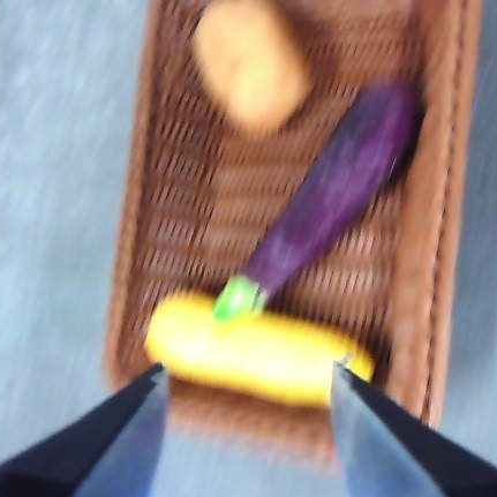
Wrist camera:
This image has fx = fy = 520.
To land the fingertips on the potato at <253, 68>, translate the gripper 0.2 cm left, 7.5 cm up and 19.1 cm forward.
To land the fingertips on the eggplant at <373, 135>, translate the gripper 6.1 cm right, 4.2 cm up and 16.6 cm forward.
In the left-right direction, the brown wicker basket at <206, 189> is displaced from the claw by 3.4 cm left.
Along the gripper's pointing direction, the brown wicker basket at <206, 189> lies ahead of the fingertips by 23.0 cm.
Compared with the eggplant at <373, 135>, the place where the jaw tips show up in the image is lower.
